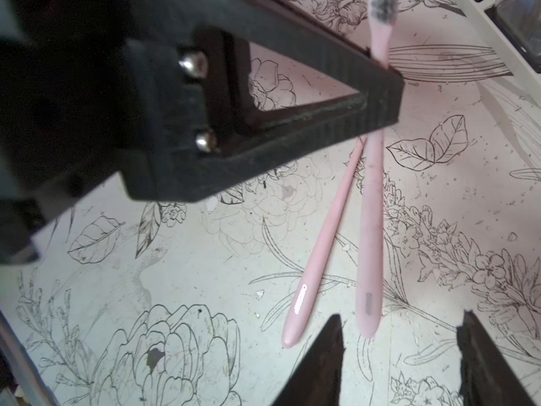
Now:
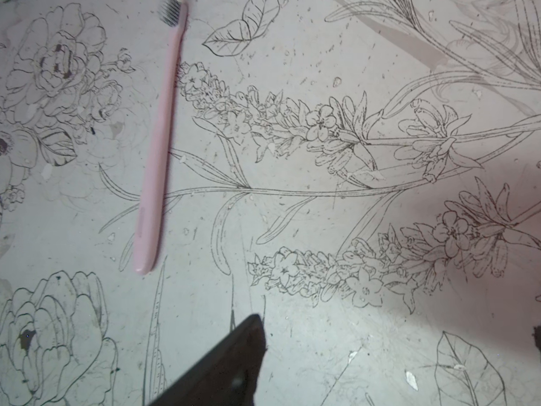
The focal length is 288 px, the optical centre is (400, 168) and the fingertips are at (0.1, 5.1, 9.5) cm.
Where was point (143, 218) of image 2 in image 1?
[301, 292]
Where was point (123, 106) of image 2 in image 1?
[298, 173]
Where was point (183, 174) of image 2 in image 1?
[343, 263]
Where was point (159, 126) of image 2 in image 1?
[334, 209]
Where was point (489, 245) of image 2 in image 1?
out of view
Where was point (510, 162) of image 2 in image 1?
out of view
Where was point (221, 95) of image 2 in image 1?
[396, 202]
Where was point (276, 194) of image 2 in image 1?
[432, 321]
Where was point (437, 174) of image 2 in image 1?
out of view
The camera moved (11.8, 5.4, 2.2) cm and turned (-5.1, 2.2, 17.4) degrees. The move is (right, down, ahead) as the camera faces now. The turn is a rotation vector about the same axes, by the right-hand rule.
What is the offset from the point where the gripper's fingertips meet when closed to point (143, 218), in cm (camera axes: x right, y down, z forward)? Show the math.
In image 1: (301, 292)
Lens distortion: small
Corrected for the turn = (301, 292) rotated by (5.1, -2.2, -17.4) degrees = (330, 289)
Parallax in x = 330 - 143 = 187 px
Pixels from centre = 330 - 400 = -70 px
Depth = (focal length × move right - pixels from centre × move ahead) / parallax = (288 × 11.8 - (-70) × 2.2) / 187 = (3398.4 - (-154)) / 187 = 3552.4 / 187 = 19.0 cm
Right of the camera ≈ -17.0 cm
Down from the camera ≈ 3.1 cm
Offset = (right, down, depth) - fingertips = (-17.0, 3.1, 19.0) - (0.1, 5.1, 9.5) = (-17.1, -2.0, 9.5) cm
Is that point where the fingertips would close? no
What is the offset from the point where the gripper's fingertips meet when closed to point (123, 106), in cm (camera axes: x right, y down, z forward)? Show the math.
In image 1: (298, 173)
Lens distortion: small
Corrected for the turn = (298, 173) rotated by (5.1, -2.2, -17.4) degrees = (288, 180)
Parallax in x = 288 - 123 = 165 px
Pixels from centre = 288 - 400 = -112 px
Depth = (focal length × move right - pixels from centre × move ahead) / parallax = (288 × 11.8 - (-112) × 2.2) / 165 = (3398.4 - (-246.4)) / 165 = 3644.8 / 165 = 22.1 cm
Right of the camera ≈ -21.3 cm
Down from the camera ≈ -4.4 cm
Offset = (right, down, depth) - fingertips = (-21.3, -4.4, 22.1) - (0.1, 5.1, 9.5) = (-21.4, -9.5, 12.6) cm
Is that point where the fingertips would close? no
